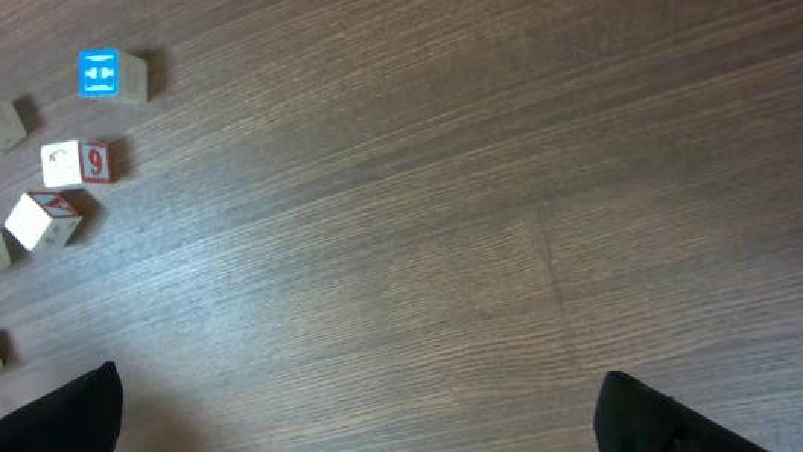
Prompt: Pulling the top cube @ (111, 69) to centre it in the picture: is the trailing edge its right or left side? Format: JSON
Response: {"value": "left"}

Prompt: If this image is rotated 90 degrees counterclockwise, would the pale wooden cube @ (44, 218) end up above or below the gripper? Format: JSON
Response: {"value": "below"}

